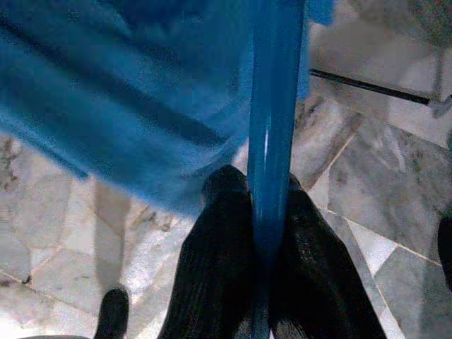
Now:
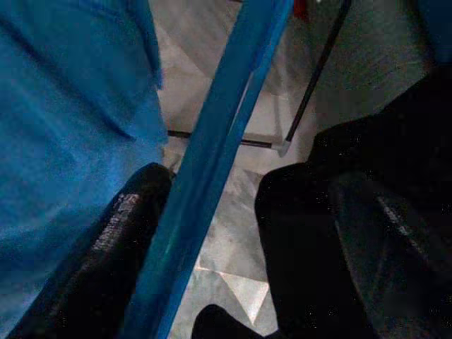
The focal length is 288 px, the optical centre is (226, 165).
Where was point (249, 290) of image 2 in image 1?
[373, 244]
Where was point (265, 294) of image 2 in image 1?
[390, 252]
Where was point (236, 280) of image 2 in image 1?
[361, 230]
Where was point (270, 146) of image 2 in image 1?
[426, 102]
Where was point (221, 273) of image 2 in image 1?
[347, 220]
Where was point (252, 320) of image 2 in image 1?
[372, 273]
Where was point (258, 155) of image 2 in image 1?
[408, 110]
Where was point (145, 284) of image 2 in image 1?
on the gripper
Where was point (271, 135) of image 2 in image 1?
[428, 92]
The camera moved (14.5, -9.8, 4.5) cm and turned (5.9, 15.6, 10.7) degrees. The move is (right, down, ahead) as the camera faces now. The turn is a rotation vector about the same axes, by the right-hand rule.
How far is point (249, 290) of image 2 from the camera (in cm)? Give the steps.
In image 1: (373, 244)
Lens distortion: small
Without the rotation = (373, 244) rotated by (-5.9, -15.6, -10.7) degrees = (301, 247)
Parallax in x = 301 - 249 = 52 px
Pixels from centre = 301 - 226 = 75 px
Depth = (focal length * move right - pixels from centre * move ahead) / parallax = (288 * 14.5 - 75 * 4.5) / 52 = (4176 - 337.5) / 52 = 3838.5 / 52 = 73.8 cm
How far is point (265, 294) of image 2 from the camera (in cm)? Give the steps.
In image 1: (390, 252)
Lens distortion: small
Without the rotation = (390, 252) rotated by (-5.9, -15.6, -10.7) degrees = (316, 251)
Parallax in x = 316 - 265 = 51 px
Pixels from centre = 316 - 226 = 90 px
Depth = (focal length * move right - pixels from centre * move ahead) / parallax = (288 * 14.5 - 90 * 4.5) / 51 = (4176 - 405) / 51 = 3771 / 51 = 73.9 cm
